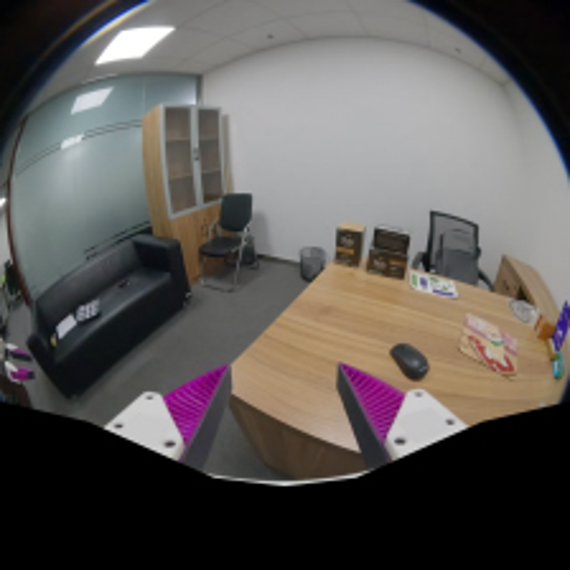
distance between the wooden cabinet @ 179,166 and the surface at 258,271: 4.5 ft
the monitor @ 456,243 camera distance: 3.6 ft
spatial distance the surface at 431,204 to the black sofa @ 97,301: 9.2 ft
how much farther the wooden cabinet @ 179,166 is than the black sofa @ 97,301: 1.2 ft
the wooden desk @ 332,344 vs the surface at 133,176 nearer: The wooden desk @ 332,344
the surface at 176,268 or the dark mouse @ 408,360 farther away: The surface at 176,268
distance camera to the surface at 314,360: 1.5 ft
